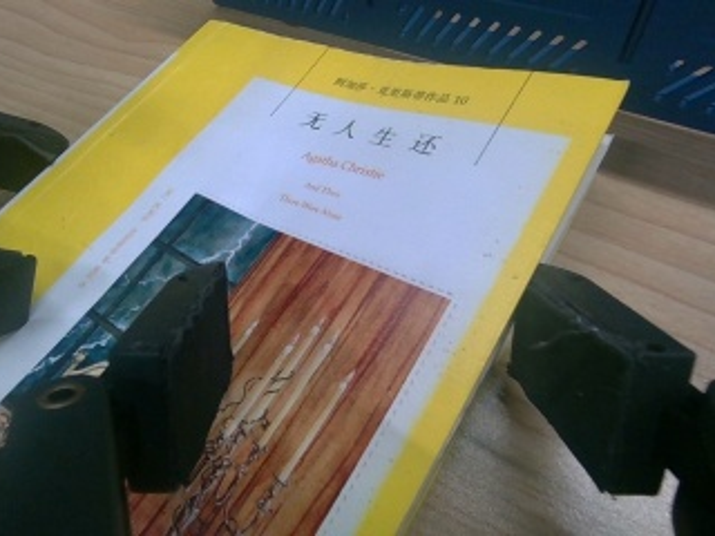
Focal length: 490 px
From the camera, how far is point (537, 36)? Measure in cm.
14.6
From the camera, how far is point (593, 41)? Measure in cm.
13.8
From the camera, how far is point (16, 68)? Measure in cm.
21.0
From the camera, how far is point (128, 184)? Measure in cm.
14.0
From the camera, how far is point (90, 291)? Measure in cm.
12.2
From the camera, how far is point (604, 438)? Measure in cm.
6.9
